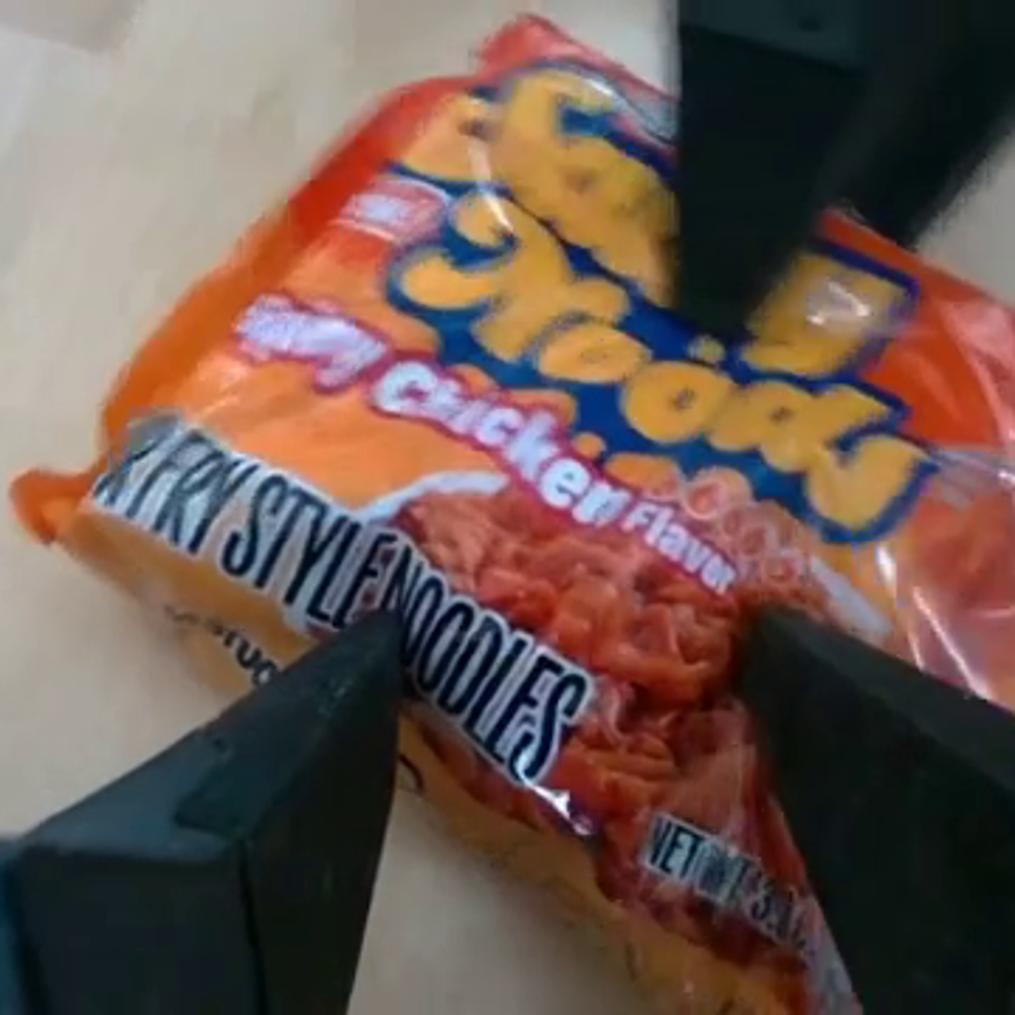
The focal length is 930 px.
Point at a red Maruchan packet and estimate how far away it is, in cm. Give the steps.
Location: (429, 432)
Edge pixels: (449, 816), (872, 234)
Apparent size = √((872 − 449)² + (816 − 234)²) = 719 px
Physical size ≈ 9.7 cm
Depth = focal length × physical size / apparent size = 930 × 9.7 / 719 = 12.5 cm
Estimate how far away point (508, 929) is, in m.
0.117
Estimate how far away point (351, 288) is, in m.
0.122
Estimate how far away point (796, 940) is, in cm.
10.0
